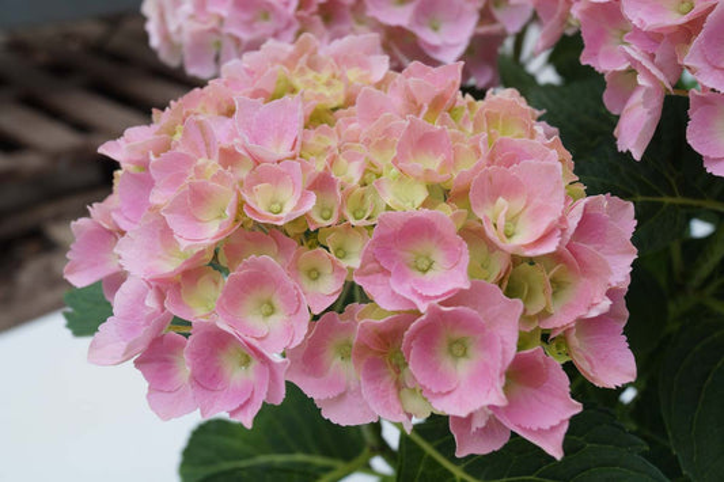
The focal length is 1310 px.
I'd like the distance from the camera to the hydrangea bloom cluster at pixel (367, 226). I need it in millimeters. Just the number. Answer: 419
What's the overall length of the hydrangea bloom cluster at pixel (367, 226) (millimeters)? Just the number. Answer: 170
